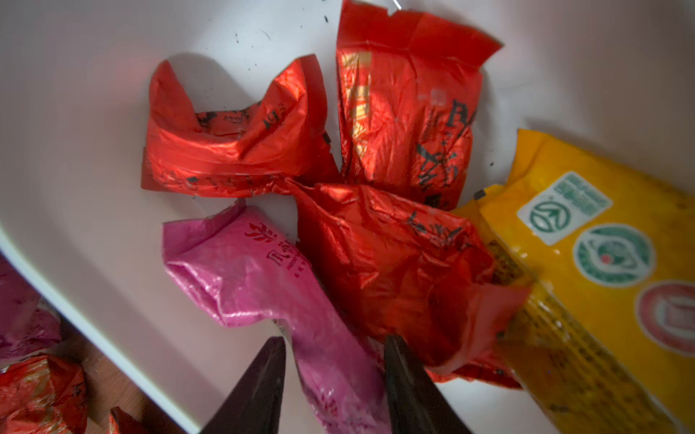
(1) Quick one: depth of the yellow bag near (x=594, y=229) (inches)?
Solution: 2.8
(2) The pink tea bag near (x=232, y=261), left of the hand or right of it?
Solution: left
(3) you're the gripper. is the white label near (x=570, y=202) less than 2 inches from your fingertips? Yes or no?
Solution: No.
(4) The yellow bag near (x=594, y=229) is on the left or the right of the end effector?
Solution: right
(5) what depth is the pink tea bag near (x=232, y=261) at
Report lengths in inches.
Solution: 3.5
